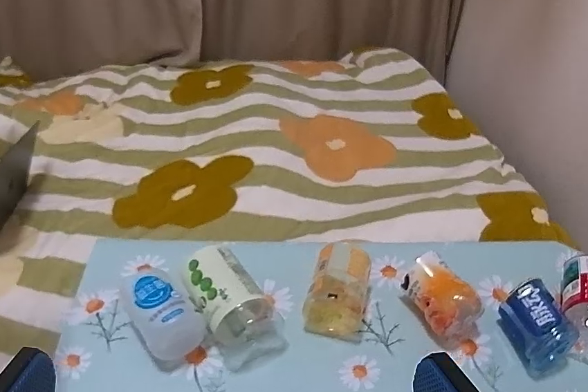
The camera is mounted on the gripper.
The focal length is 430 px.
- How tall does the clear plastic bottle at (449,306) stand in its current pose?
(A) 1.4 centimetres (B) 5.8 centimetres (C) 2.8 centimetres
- (B)
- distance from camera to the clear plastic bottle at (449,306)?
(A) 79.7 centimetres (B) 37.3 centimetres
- (B)
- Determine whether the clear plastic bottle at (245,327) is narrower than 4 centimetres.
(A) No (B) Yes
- (A)
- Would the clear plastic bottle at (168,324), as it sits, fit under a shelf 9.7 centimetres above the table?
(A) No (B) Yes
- (B)
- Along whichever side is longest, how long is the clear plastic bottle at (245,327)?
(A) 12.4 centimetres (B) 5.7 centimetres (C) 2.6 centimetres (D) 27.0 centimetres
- (A)
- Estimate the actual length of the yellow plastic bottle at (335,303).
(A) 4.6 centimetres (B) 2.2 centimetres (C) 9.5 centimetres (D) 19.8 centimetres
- (C)
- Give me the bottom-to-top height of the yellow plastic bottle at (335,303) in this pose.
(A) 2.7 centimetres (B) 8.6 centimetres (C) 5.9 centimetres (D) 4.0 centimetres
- (C)
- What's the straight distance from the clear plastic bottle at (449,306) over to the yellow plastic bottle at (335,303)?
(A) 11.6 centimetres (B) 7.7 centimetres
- (A)
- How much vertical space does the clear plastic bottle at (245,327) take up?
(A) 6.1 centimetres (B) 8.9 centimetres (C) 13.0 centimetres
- (A)
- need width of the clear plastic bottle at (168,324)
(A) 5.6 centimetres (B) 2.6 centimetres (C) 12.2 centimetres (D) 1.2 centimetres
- (A)
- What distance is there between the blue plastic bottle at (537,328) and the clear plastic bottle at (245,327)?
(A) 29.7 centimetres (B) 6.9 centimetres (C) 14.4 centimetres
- (A)
